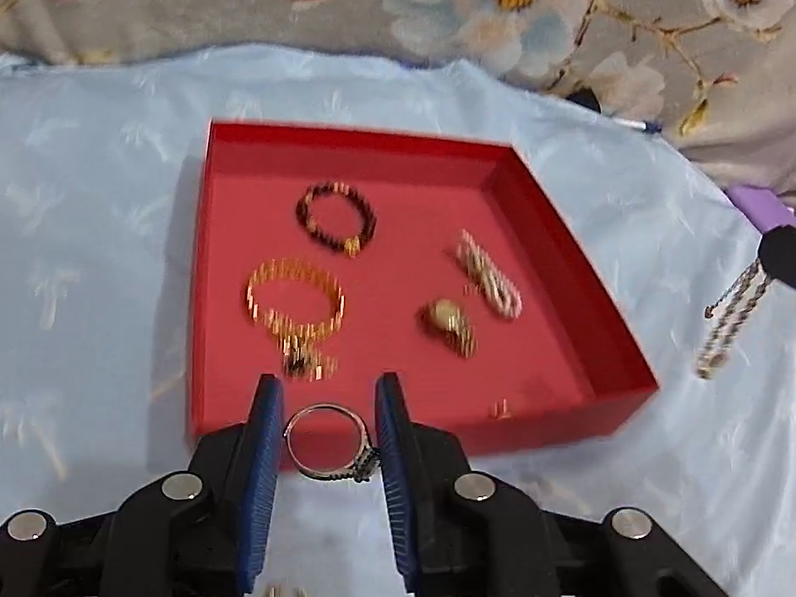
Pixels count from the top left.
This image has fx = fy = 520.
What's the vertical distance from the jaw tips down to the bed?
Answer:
I'd estimate 11.7 cm.
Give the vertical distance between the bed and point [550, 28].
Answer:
Its height is 11.8 cm.
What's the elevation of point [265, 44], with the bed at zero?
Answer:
It's 3.8 cm up.
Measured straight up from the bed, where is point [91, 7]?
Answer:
Its height is 7.6 cm.
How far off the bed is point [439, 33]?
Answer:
It's 8.0 cm up.
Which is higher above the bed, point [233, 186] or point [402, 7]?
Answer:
Point [402, 7] is higher.
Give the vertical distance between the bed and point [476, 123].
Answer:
Its height is 2.9 cm.
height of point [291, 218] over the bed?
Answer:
Its height is 0.0 cm.
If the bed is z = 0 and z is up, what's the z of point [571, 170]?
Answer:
It's 2.2 cm up.
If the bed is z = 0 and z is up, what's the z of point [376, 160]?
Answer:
It's 2.3 cm up.
